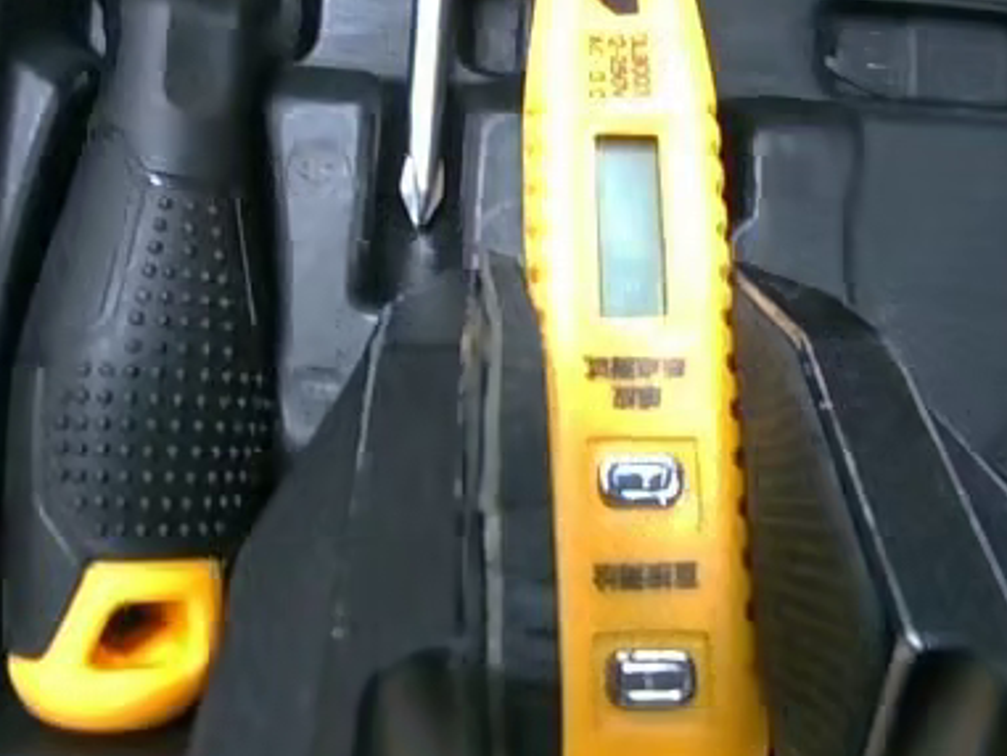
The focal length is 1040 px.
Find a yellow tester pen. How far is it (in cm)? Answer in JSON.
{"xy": [627, 202], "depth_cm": 9.3}
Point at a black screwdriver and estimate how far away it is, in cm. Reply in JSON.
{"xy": [138, 374], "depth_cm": 10.4}
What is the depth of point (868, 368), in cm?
7.3
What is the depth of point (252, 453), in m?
0.109
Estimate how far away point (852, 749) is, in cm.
6.2
